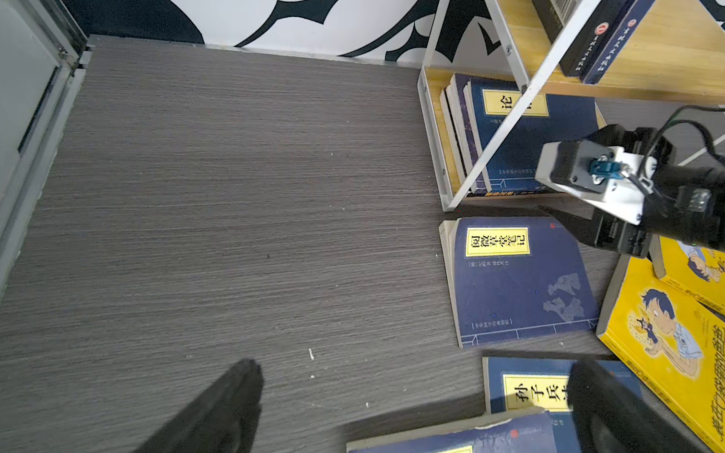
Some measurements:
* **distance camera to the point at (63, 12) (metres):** 0.433
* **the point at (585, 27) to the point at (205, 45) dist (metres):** 0.491
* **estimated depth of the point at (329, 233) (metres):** 0.371
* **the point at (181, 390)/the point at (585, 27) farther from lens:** point at (181, 390)
